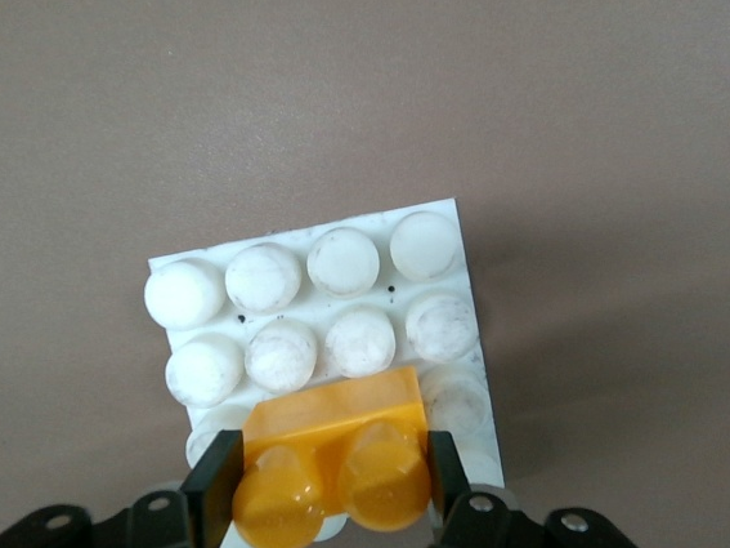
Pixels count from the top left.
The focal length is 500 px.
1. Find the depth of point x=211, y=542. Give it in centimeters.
about 12.8 cm
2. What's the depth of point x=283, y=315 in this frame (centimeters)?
about 20.6 cm
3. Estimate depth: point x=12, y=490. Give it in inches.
about 8.9 in
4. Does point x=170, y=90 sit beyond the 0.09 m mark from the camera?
yes
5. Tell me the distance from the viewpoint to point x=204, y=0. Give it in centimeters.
about 19.5 cm
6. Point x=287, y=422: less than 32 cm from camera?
yes
